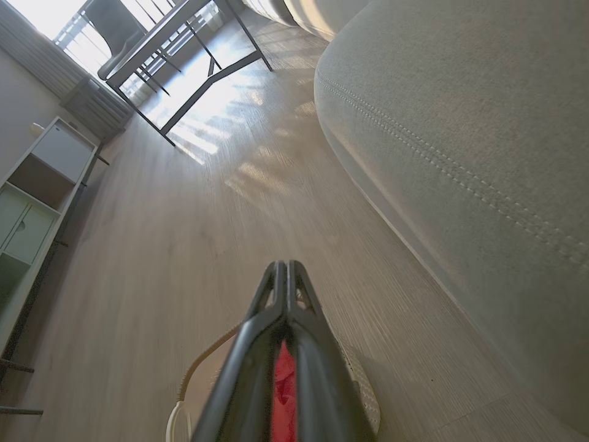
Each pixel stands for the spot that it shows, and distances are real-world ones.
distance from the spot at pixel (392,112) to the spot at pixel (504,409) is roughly 38 cm
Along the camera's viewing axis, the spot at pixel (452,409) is 40 cm out.
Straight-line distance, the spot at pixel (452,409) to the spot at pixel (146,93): 356 cm.
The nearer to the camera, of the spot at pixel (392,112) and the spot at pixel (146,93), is the spot at pixel (392,112).
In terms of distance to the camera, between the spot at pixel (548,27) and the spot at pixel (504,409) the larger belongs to the spot at pixel (504,409).
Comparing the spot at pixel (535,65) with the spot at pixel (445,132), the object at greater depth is the spot at pixel (445,132).
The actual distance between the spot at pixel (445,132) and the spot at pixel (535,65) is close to 6 cm.
